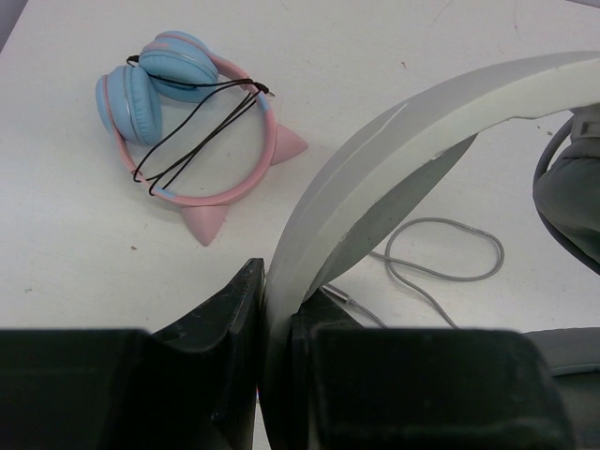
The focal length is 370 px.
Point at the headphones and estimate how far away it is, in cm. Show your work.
Pixel: (178, 67)
Endpoints: (135, 180), (244, 71)
Size in pixels = √((244 − 135)² + (180 − 71)²) = 154 px
Physical size ≈ 17.4 cm
Depth = focal length × physical size / size in pixels = 370 × 17.4 / 154 = 41.8 cm
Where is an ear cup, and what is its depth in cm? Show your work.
Pixel: (127, 89)
Endpoints: (122, 66), (133, 143)
Size in pixels = √((133 − 122)² + (143 − 66)²) = 78 px
Physical size ≈ 8.0 cm
Depth = focal length × physical size / size in pixels = 370 × 8.0 / 78 = 37.9 cm
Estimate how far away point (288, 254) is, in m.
0.093
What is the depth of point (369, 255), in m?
0.421
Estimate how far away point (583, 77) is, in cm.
6.8
